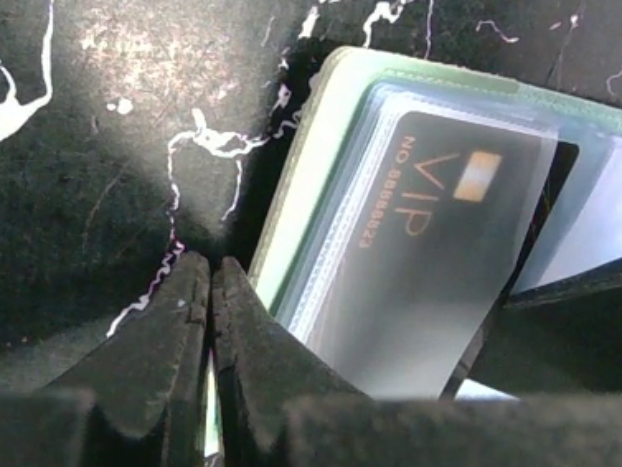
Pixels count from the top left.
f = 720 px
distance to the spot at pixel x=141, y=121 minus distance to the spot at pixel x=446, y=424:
0.091 m
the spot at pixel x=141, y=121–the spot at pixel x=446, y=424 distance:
0.102 m
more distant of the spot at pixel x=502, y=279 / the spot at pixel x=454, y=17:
the spot at pixel x=502, y=279
